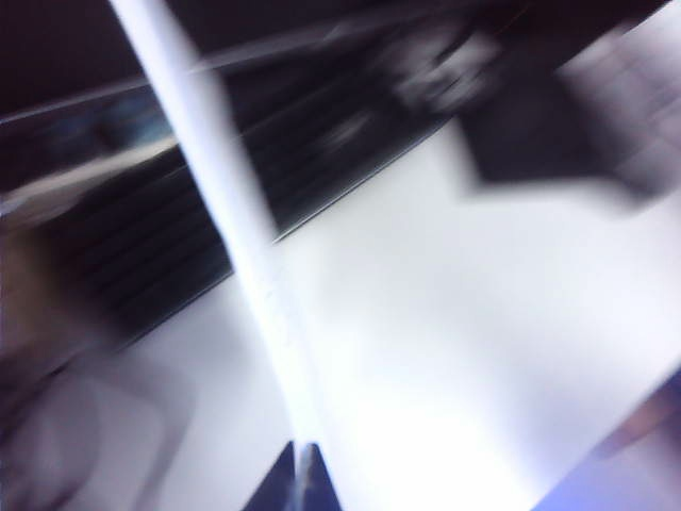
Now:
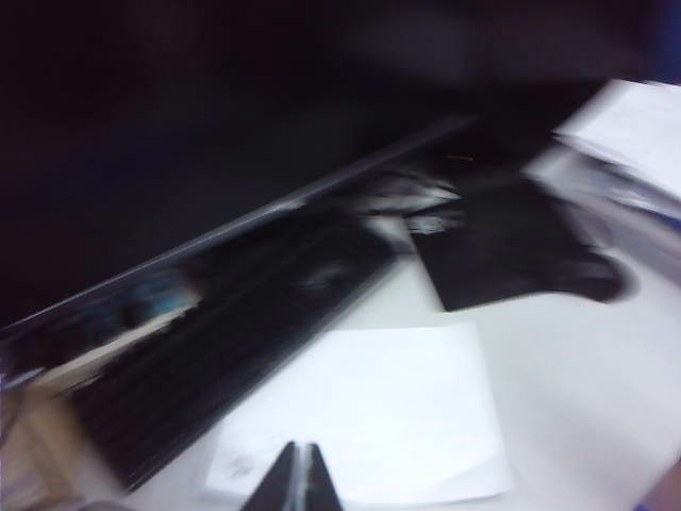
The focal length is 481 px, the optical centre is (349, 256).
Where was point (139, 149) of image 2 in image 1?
out of view
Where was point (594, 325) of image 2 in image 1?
[636, 216]
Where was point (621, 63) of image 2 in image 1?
out of view
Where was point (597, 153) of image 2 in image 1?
out of view
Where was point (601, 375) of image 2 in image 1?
[636, 268]
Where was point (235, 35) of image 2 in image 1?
out of view
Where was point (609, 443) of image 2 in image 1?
[634, 335]
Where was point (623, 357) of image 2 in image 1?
[658, 253]
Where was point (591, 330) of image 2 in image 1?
[632, 221]
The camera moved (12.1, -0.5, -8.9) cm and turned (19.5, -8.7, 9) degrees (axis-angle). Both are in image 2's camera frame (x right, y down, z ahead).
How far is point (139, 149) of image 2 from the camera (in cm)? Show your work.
Same point in image 1: out of view, so can't triangulate
Estimated depth ≈ 43.9 cm
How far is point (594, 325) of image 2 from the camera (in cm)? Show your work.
Same point in image 1: (636, 216)
Lens distortion: small
Corrected for the turn = (636, 216) rotated by (-19.5, 8.7, -9) degrees = (753, 329)
Shift in x = 753 - 594 = 159 px
Pixels from centre = 753 - 349 = 404 px
Depth = (focal length * move right - pixels from centre * move ahead) / shift = (481 * 12.1 - 404 * (-8.9)) / 159 = (5820.1 - (-3595.6)) / 159 = 9415.7 / 159 = 59.2 cm
